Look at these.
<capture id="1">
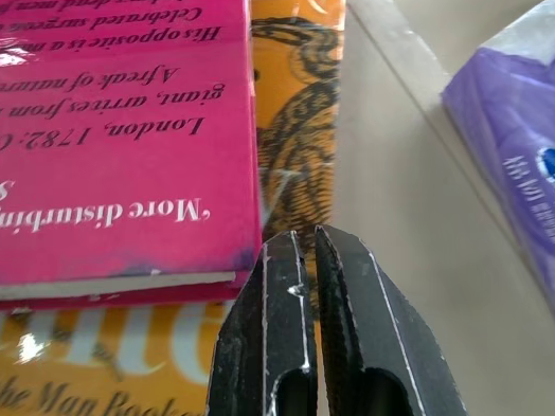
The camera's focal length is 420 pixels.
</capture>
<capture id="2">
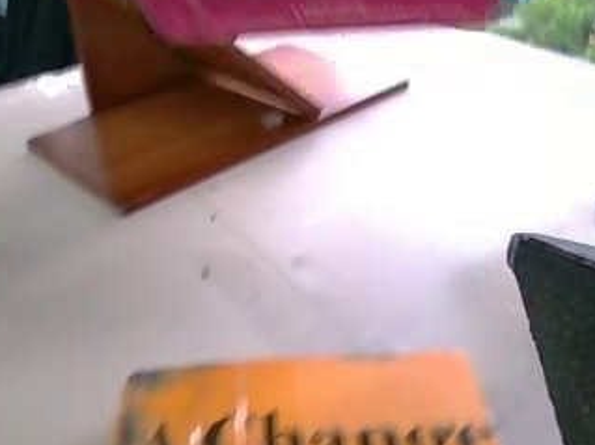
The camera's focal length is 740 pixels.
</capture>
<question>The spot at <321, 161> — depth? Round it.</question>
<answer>0.53 meters</answer>
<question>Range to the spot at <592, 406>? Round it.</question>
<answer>0.09 meters</answer>
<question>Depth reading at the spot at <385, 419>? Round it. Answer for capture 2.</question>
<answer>0.29 meters</answer>
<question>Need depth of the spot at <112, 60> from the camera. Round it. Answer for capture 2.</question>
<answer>0.61 meters</answer>
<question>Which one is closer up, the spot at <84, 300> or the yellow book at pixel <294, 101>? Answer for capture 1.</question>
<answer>the spot at <84, 300></answer>
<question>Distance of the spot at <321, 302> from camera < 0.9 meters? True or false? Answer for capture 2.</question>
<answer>true</answer>
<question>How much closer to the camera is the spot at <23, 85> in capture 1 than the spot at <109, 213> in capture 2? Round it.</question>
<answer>0.37 meters</answer>
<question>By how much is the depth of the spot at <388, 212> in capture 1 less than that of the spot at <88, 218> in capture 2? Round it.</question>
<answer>0.34 meters</answer>
